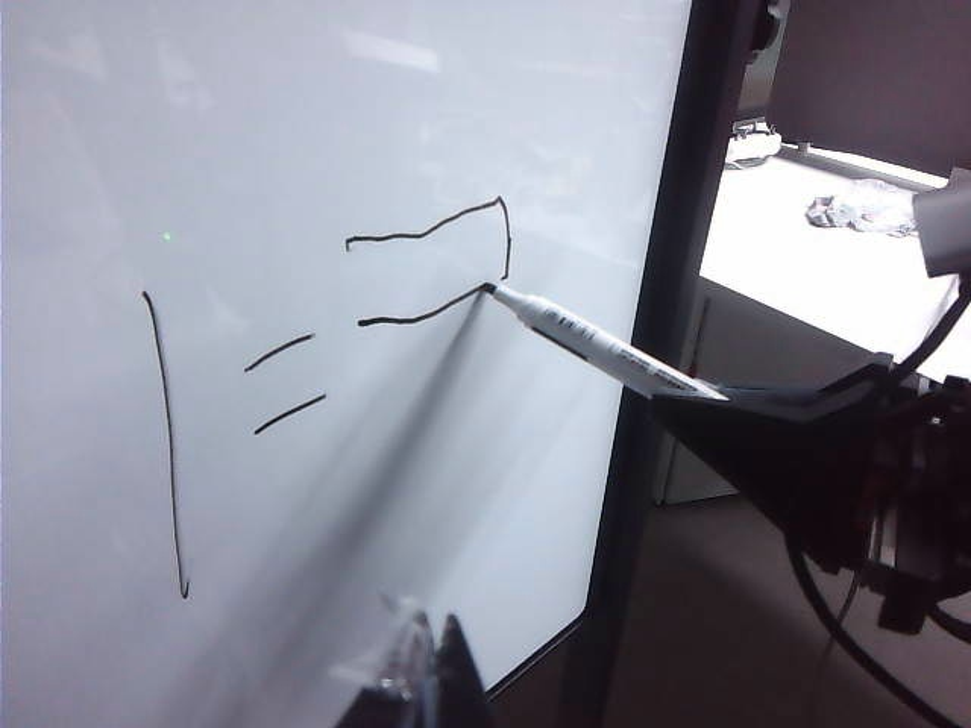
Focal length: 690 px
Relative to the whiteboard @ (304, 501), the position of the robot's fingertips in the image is lower.
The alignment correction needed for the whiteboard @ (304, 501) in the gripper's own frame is 0.073m to the left and 0.110m down.
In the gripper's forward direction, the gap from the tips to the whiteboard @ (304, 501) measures 0.159m.
